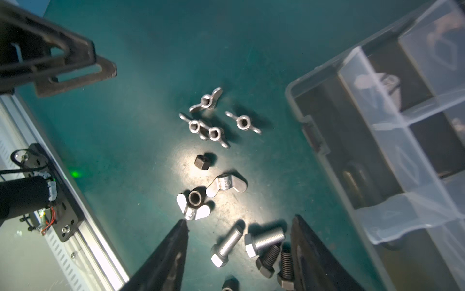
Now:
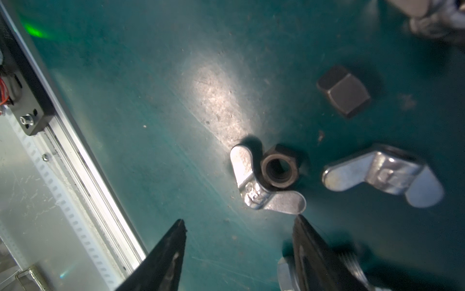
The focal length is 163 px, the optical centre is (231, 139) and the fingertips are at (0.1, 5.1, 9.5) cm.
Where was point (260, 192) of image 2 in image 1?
[191, 211]
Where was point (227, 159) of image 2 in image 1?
[177, 203]
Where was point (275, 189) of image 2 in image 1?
[196, 207]
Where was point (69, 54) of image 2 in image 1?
[97, 180]
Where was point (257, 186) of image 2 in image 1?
[189, 209]
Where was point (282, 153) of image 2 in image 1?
[193, 190]
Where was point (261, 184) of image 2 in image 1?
[191, 207]
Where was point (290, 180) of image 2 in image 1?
[200, 200]
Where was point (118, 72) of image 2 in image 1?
[123, 181]
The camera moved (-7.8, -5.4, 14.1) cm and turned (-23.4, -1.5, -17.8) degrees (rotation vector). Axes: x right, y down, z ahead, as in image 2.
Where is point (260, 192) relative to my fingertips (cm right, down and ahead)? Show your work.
Match in image 1: (191, 211)
Lens distortion: small
Without the rotation = (191, 211) rotated by (23.4, 1.5, 17.8) degrees = (190, 128)
Parallax in x = 190 - 260 = -70 px
Pixels from centre = 190 - 231 = -41 px
Depth = (focal length × move right - pixels from centre × move ahead) / parallax = (163 × (-7.8) - (-41) × 14.1) / (-70) = (-1271.4 - (-578.1)) / (-70) = -693.3 / (-70) = 9.9 cm
Right of the camera ≈ 1.7 cm
Down from the camera ≈ 3.0 cm
From the fingertips = (right, down, depth) - fingertips = (1.7, 3.0, 9.9) - (0.1, 5.1, 9.5) = (1.6, -2.1, 0.4) cm
Between the fingers? maybe
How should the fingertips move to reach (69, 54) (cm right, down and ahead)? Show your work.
Match in image 1: (97, 180)
Lens distortion: small
Without the rotation = (97, 180) rotated by (23.4, 1.5, 17.8) degrees = (104, 70)
Parallax in x = 104 - 69 = 35 px
Pixels from centre = 104 - 231 = -127 px
Depth = (focal length × move right - pixels from centre × move ahead) / parallax = (163 × (-7.8) - (-127) × 14.1) / 35 = (-1271.4 - (-1790.7)) / 35 = 519.3 / 35 = 14.8 cm
Right of the camera ≈ -14.8 cm
Down from the camera ≈ -7.3 cm
From the fingertips = (right, down, depth) - fingertips = (-14.8, -7.3, 14.8) - (0.1, 5.1, 9.5) = (-14.9, -12.4, 5.3) cm
Between the fingers? no
